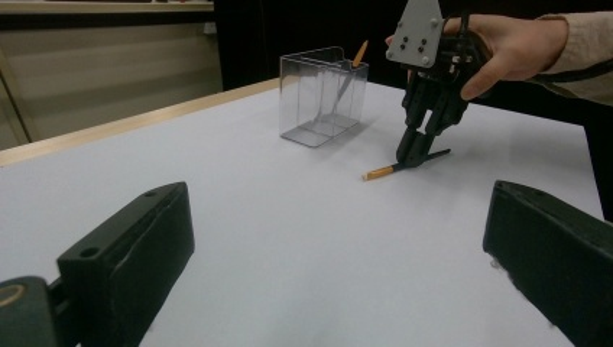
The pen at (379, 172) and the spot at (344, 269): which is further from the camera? the pen at (379, 172)
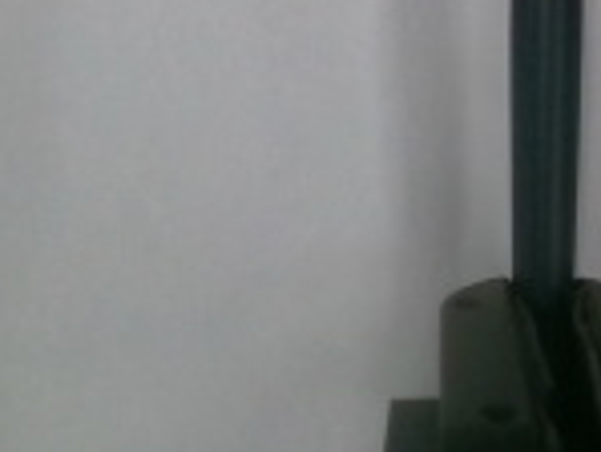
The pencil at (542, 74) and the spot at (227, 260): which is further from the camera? the spot at (227, 260)
